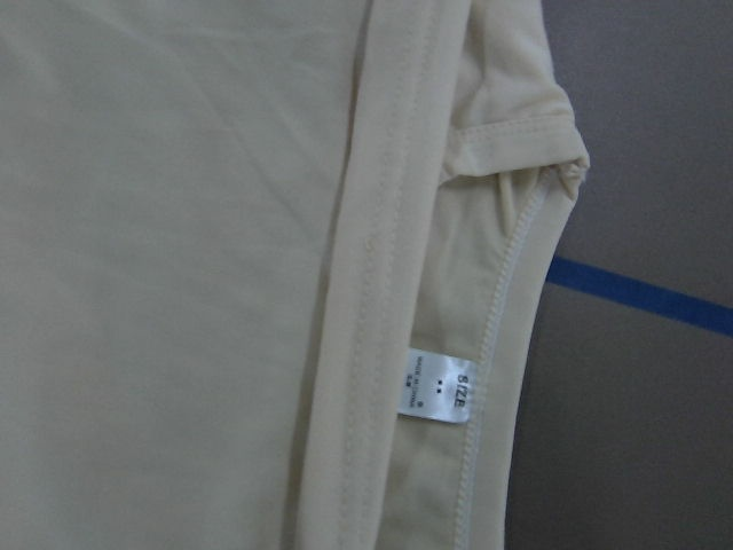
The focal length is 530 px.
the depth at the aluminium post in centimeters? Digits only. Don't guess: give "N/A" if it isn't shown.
N/A
Where in the image can you see the label? Don't guess: give "N/A" if it isn't shown.
(441, 384)
